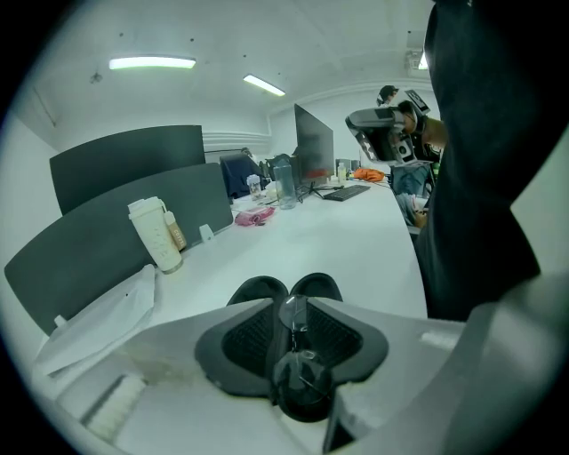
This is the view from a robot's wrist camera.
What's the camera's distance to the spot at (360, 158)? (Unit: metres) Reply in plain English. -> Looking through the camera, the spot at (360, 158) is about 2.51m away.
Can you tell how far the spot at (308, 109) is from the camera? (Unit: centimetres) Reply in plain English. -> The depth of the spot at (308, 109) is 274cm.
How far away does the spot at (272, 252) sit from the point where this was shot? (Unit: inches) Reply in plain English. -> The z-distance from the camera to the spot at (272, 252) is 13in.
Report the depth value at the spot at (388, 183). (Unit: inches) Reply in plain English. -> The range from the camera to the spot at (388, 183) is 38in.
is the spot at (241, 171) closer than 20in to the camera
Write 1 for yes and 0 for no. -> 0
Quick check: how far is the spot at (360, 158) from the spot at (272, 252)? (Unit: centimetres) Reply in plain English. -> The actual distance between the spot at (360, 158) and the spot at (272, 252) is close to 318cm.
